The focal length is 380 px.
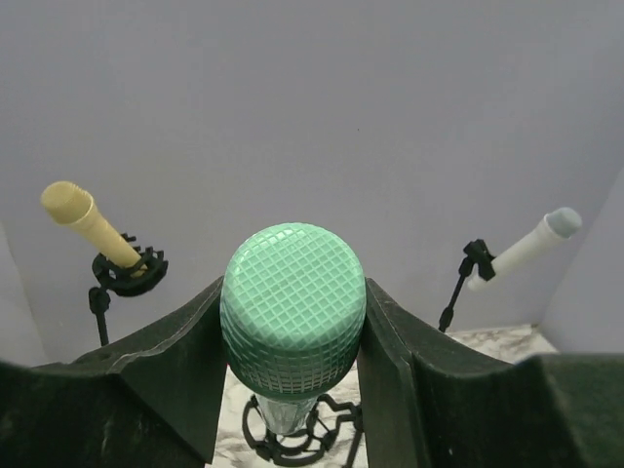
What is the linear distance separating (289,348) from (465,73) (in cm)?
67.9

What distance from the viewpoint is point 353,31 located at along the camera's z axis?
570 mm

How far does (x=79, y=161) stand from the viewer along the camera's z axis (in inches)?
22.60

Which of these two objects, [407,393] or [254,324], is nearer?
[407,393]

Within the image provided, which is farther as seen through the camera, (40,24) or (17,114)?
(17,114)

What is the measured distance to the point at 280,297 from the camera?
0.347ft

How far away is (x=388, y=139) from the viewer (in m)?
0.68

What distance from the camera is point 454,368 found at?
0.208ft

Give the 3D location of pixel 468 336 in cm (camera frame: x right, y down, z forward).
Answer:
(39.2, 25.0, 96.9)

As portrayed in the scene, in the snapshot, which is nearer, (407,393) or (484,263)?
(407,393)

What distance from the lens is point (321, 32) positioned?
561 mm

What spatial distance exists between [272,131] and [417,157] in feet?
0.90

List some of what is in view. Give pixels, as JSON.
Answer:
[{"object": "ring mount", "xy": [292, 441]}]

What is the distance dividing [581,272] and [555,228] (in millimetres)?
462

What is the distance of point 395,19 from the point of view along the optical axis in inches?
22.64

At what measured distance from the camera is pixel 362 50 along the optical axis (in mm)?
588

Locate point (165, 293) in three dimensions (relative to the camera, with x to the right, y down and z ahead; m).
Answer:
(-0.288, 0.107, 0.734)

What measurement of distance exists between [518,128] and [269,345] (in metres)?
0.78
